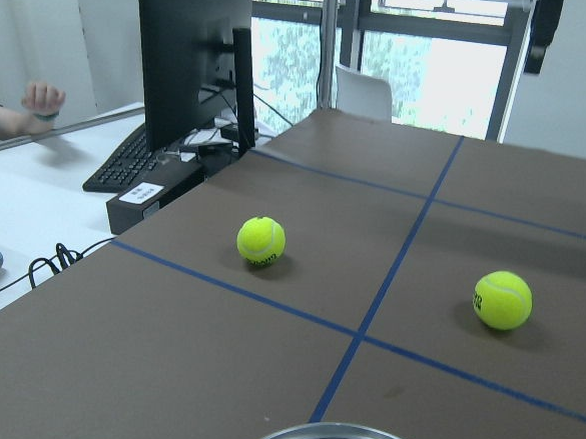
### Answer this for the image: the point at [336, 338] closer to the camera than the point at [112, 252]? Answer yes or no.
Yes.

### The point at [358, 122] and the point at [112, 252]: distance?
98.1 cm.

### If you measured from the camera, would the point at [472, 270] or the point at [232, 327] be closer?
The point at [232, 327].

